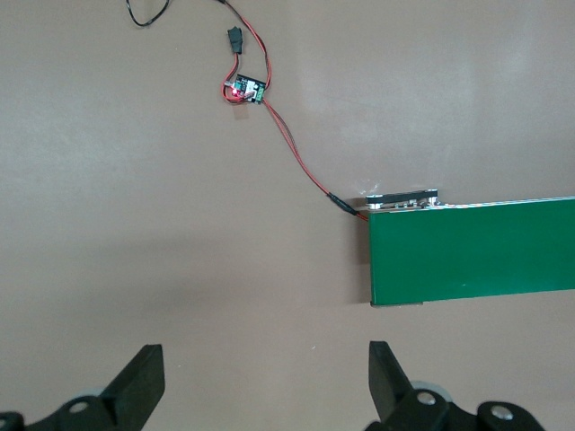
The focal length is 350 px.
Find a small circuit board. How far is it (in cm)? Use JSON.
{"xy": [250, 89], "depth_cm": 56.3}
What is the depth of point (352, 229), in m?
0.61
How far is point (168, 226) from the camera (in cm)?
60.3
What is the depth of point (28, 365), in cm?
63.6
